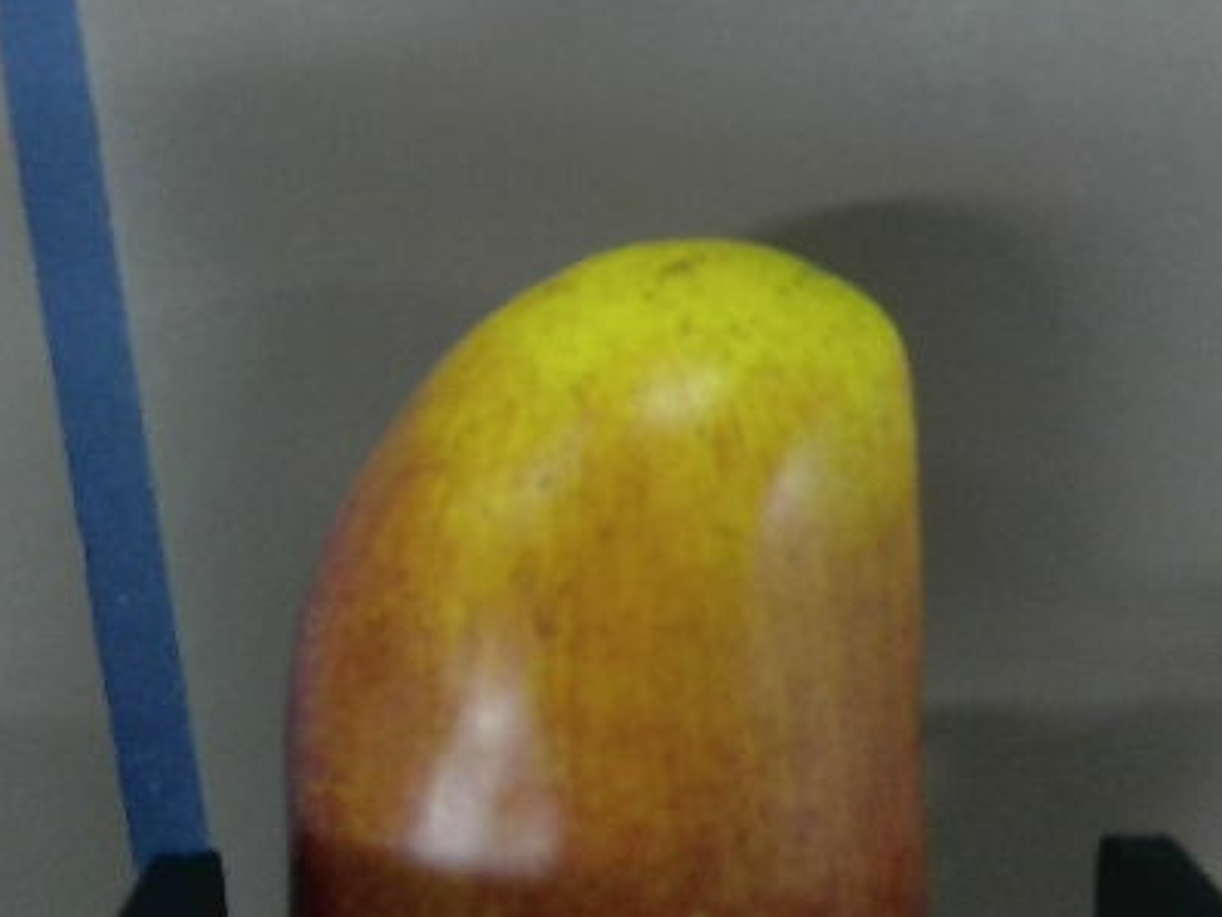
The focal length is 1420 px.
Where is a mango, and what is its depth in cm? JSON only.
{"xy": [614, 700], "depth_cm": 11.7}
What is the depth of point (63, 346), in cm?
16.8
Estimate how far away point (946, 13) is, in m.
0.162
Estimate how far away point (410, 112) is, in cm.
16.4
